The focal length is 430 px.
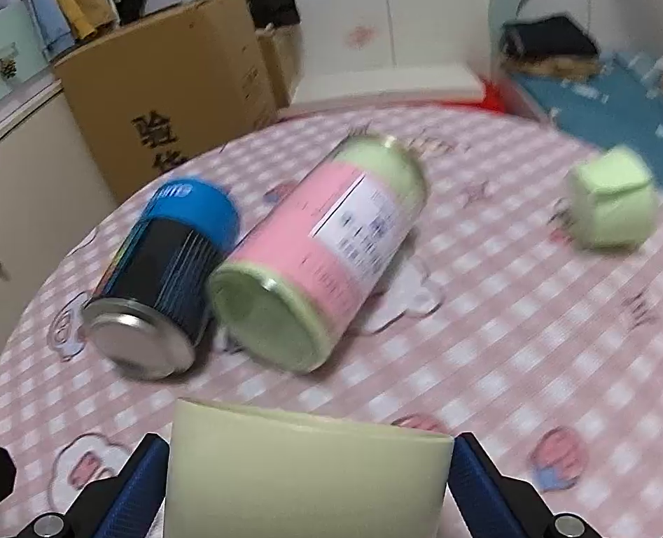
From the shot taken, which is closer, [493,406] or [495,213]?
[493,406]

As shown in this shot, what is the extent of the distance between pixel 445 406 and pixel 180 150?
1.03 meters

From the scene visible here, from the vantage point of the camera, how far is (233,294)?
0.652 feet

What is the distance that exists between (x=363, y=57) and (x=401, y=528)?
1706 millimetres

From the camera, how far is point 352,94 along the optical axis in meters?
1.36

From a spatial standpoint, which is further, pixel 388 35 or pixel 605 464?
pixel 388 35

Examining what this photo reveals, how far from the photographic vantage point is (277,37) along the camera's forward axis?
1.29 meters

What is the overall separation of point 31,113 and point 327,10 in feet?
3.57

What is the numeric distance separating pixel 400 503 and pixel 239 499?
0.112ft

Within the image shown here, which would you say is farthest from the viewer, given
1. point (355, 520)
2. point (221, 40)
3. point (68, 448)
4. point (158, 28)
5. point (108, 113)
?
point (108, 113)

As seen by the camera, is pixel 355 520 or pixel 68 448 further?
pixel 68 448

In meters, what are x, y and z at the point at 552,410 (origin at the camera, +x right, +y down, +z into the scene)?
(0.106, 0.064, 0.178)

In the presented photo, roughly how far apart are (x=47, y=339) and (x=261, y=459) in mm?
281

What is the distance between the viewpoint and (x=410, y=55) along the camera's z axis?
1.52 metres

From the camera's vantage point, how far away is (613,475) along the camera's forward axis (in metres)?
0.15

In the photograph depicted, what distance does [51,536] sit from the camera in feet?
0.19

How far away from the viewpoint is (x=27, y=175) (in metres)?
0.81

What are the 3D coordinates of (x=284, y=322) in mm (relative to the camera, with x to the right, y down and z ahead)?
(-21, 24, 192)

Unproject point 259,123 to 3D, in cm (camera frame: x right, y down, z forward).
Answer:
(-19.0, -39.9, 111.5)

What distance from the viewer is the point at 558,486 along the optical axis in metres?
0.15

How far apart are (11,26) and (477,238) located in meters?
1.26

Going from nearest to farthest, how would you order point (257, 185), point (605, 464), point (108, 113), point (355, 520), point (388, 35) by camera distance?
point (355, 520) → point (605, 464) → point (257, 185) → point (108, 113) → point (388, 35)

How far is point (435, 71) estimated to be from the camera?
4.735ft
